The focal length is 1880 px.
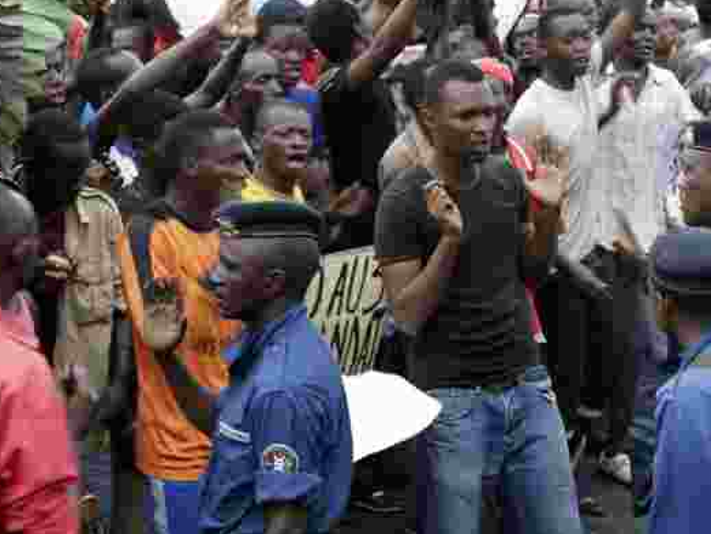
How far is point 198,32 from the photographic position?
678 cm

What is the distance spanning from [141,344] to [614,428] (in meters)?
3.81

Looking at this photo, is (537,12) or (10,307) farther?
(537,12)

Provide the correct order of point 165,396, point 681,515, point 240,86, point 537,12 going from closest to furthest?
point 681,515, point 165,396, point 240,86, point 537,12

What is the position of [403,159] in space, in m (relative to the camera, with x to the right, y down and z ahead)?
(0.18, -0.40, 7.01)

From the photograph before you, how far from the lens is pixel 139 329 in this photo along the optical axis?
5.95 m

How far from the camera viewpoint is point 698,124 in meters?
5.69

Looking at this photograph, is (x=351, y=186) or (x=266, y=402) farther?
(x=351, y=186)

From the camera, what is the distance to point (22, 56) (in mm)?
5738

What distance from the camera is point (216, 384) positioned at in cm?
602

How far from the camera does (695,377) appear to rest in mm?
4508

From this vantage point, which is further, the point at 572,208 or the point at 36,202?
the point at 572,208

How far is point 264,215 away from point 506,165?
185 centimetres

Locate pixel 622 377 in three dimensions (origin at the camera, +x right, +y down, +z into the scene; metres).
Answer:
(1.30, 0.54, 9.12)

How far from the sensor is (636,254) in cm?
867

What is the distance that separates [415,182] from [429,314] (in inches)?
17.4

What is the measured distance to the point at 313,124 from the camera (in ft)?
25.6

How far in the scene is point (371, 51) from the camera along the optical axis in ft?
26.4

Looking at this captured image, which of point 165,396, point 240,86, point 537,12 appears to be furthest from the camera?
point 537,12

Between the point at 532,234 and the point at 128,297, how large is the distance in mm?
1525

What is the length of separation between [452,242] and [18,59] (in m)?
1.48

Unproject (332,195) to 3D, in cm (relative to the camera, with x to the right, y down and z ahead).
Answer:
(-10, -31, 816)

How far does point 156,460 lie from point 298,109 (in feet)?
4.25
